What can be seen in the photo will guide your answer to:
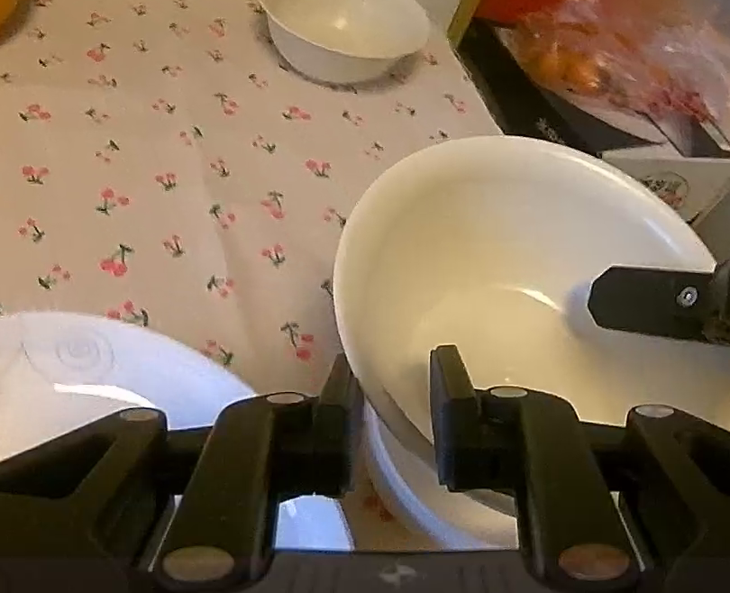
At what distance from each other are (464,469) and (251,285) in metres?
0.21

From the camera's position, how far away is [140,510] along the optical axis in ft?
0.27

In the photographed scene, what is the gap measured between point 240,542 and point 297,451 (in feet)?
0.11

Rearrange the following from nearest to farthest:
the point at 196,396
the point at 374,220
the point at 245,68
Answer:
the point at 374,220 < the point at 196,396 < the point at 245,68

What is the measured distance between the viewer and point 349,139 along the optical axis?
0.39 meters

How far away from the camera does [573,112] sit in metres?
0.63

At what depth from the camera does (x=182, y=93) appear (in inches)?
14.33

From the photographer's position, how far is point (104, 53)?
0.36 m

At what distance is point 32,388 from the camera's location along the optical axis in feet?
0.70

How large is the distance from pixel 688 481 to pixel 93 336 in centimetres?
19.3

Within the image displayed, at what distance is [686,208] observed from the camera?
2.414 feet

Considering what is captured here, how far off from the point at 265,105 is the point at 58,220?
0.15 meters

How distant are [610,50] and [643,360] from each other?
0.51m

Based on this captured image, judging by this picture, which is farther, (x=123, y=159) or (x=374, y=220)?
(x=123, y=159)

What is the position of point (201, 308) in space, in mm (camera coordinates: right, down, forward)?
(-71, 6, 288)

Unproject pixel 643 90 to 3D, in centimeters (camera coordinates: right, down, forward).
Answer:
(28.2, -20.3, 61.3)

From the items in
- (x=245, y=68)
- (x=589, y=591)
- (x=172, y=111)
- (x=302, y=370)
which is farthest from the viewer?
(x=245, y=68)

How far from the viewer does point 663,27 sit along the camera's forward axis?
566mm

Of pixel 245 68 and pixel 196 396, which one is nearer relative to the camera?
pixel 196 396

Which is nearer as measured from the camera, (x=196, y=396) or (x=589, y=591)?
(x=589, y=591)

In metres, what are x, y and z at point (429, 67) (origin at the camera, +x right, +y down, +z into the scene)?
(0.044, -0.159, 0.448)

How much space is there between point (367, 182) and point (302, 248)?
6.6 cm

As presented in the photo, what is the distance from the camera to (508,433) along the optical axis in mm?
106
